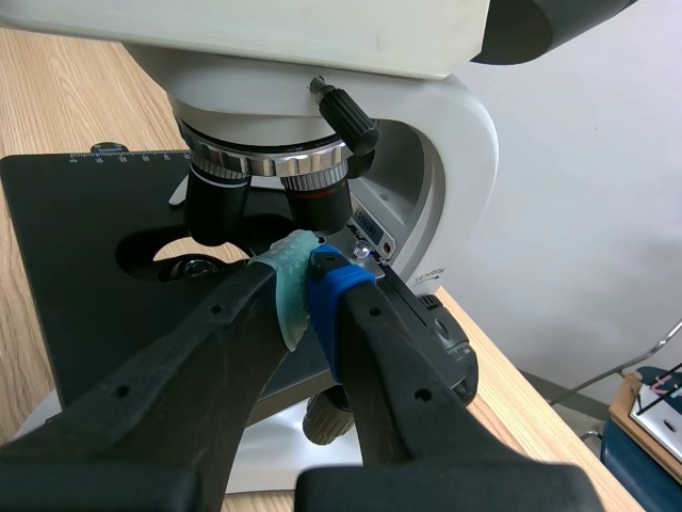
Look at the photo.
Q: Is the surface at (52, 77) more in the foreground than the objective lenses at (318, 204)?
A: No.
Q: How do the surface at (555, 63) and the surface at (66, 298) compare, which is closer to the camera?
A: The surface at (66, 298).
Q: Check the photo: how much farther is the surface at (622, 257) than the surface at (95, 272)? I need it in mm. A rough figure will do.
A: 991 millimeters.
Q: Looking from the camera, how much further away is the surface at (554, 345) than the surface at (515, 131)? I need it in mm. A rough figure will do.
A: 377 millimeters.
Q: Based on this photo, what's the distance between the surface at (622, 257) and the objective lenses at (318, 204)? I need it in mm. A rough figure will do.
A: 1231 millimeters.
